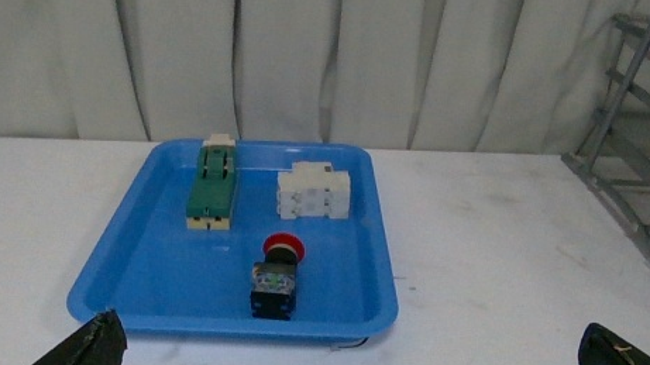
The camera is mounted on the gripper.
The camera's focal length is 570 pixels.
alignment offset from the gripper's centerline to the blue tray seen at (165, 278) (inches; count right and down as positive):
-4.8, 9.8
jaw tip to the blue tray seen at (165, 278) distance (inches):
17.1
